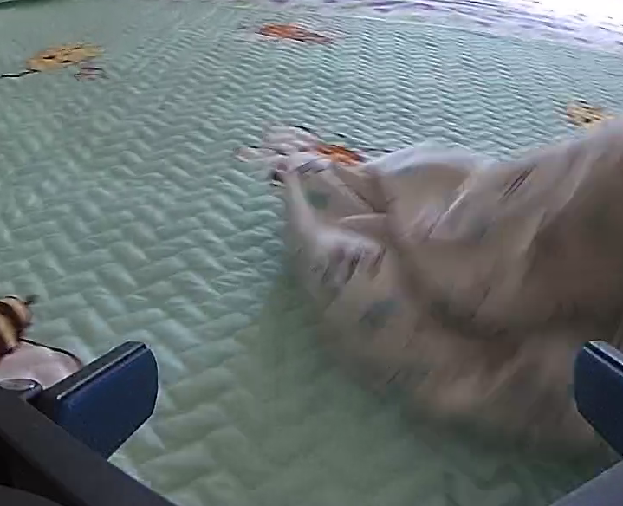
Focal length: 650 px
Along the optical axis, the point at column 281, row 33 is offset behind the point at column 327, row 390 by 0.54m.
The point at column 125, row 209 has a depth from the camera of 0.42m.
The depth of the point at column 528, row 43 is 0.92m.
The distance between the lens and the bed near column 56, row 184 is 0.43m.
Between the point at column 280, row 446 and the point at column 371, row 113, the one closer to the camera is the point at column 280, row 446.
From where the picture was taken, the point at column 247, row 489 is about 0.24m away.
